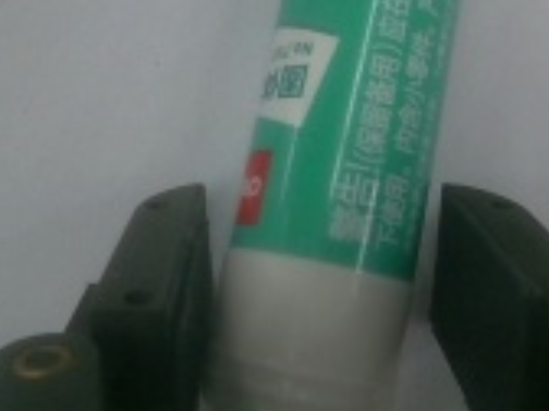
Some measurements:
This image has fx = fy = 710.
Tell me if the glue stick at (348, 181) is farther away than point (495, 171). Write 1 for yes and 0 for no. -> 0
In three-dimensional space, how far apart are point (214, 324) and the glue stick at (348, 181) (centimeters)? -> approx. 2.4cm
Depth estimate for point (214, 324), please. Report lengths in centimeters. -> approx. 8.4cm
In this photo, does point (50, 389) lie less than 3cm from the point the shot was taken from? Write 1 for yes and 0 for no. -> 0
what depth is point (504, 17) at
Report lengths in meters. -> approx. 0.117m
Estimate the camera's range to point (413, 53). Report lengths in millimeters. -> approx. 80mm
